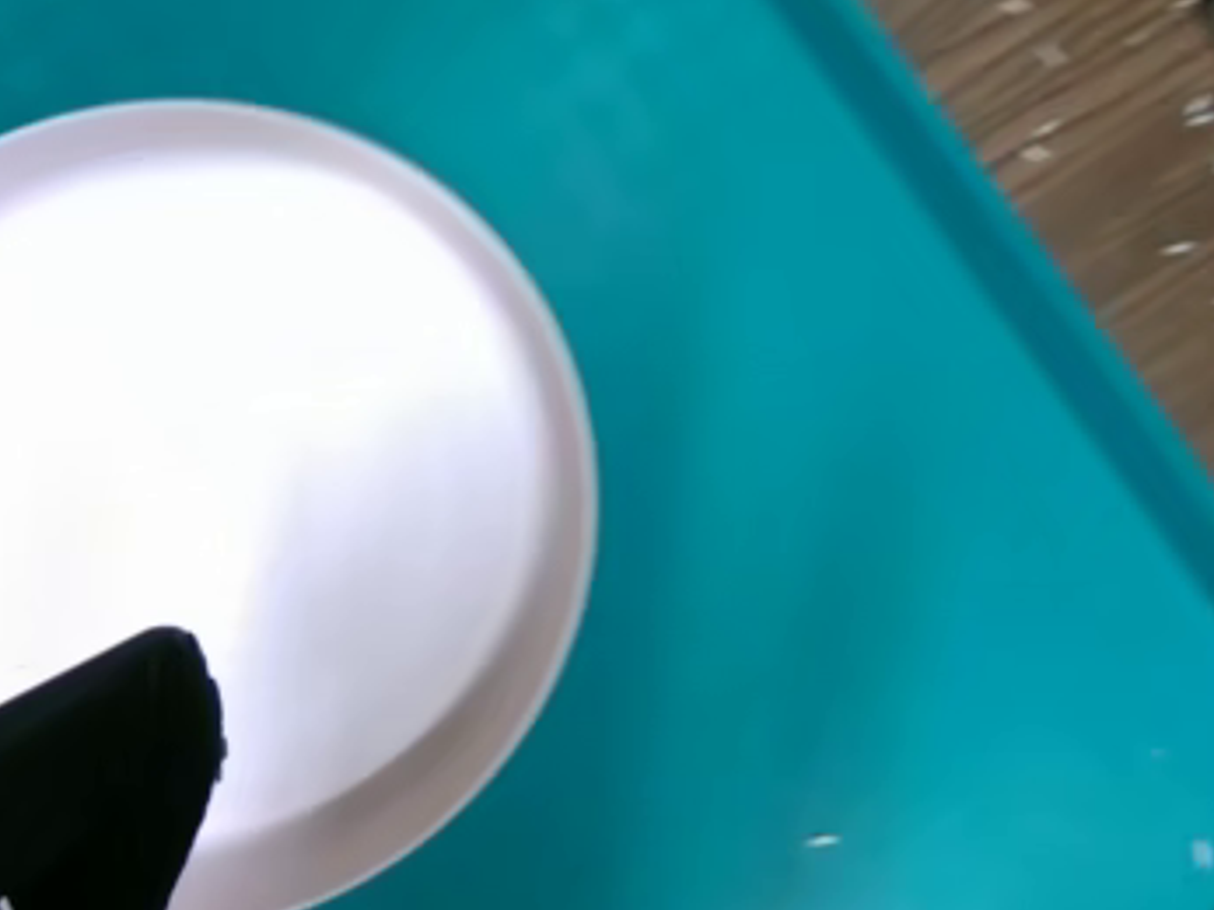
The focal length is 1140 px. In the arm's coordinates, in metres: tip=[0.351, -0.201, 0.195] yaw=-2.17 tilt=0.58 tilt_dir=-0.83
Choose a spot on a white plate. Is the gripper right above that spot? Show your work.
White plate: pixel (166, 390)
Going straight down, the gripper lands at: (643, 500)
Error right in the image ~ -0.115 m
Error up in the image ~ 0.027 m
Image right, in the arm's axes = (cos(yaw), sin(yaw)) = (cos(-2.17), sin(-2.17)) = (-0.564, -0.826)
Image up, in the arm's axes = (-sin(yaw), cos(yaw)) = (0.826, -0.564)
Move = error right * image right + error up * image up = -0.115 * (-0.564, -0.826) + 0.027 * (0.826, -0.564) = (0.087, 0.080) m
Goal = tip + move = (0.351, -0.201) + (0.087, 0.080) = (0.438, -0.121) m
Length of the move = sqrt(0.087**2 + 0.080**2) = 0.118 m
Lined up (within 0.02 m)? 0.118 >= 0.02, so no
